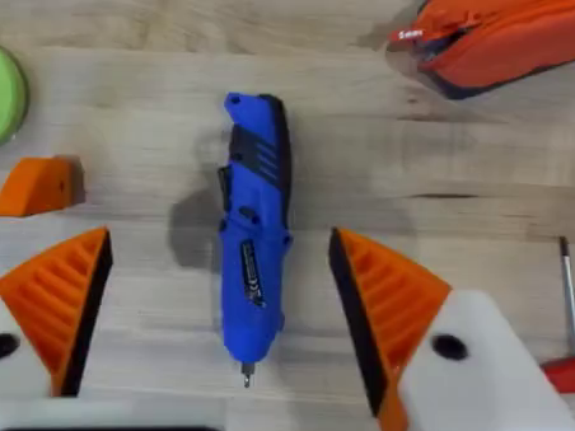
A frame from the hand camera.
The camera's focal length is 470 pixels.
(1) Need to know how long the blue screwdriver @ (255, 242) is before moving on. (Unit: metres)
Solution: 0.20 m
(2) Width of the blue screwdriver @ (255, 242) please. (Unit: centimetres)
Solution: 5 cm
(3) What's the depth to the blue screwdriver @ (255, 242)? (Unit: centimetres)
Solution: 34 cm
